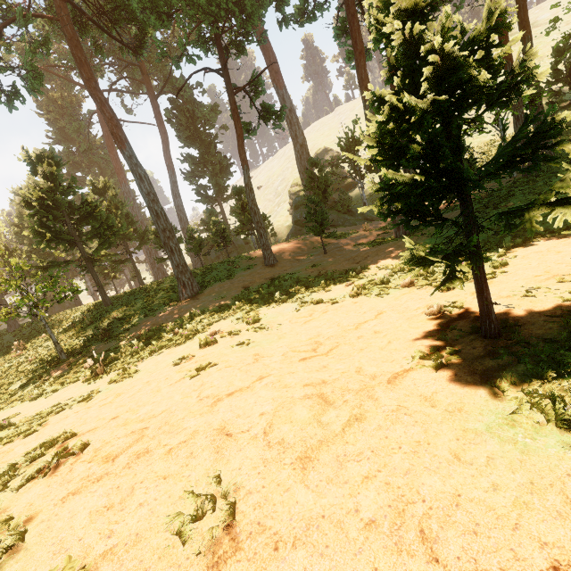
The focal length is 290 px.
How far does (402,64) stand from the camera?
3.82 meters

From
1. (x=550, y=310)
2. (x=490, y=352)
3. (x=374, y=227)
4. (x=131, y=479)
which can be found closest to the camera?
(x=131, y=479)

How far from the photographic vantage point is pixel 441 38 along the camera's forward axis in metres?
3.19

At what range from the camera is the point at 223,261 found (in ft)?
70.0

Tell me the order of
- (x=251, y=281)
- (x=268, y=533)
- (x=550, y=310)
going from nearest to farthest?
(x=268, y=533), (x=550, y=310), (x=251, y=281)

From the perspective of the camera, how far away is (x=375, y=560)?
2285mm

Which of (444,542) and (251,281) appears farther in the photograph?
(251,281)

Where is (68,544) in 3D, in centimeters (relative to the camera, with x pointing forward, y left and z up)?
(291, 222, -265)

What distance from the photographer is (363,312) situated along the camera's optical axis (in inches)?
339

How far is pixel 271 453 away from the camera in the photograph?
3.54 m

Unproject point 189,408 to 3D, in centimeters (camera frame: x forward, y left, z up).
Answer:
(506, 170, -217)

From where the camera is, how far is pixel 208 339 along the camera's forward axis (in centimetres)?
898

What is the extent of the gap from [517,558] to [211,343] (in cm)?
815

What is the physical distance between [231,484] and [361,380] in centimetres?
260

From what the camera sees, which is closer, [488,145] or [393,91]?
[393,91]

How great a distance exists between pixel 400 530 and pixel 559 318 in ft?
15.8

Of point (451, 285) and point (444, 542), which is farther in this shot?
point (451, 285)

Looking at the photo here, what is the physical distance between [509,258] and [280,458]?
9929 millimetres

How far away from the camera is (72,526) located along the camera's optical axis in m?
3.12

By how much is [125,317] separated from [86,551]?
16272 millimetres

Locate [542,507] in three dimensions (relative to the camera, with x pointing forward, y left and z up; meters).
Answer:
(2.33, -2.10, -1.81)

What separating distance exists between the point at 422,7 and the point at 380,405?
546cm

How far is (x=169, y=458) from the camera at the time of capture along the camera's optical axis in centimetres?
384
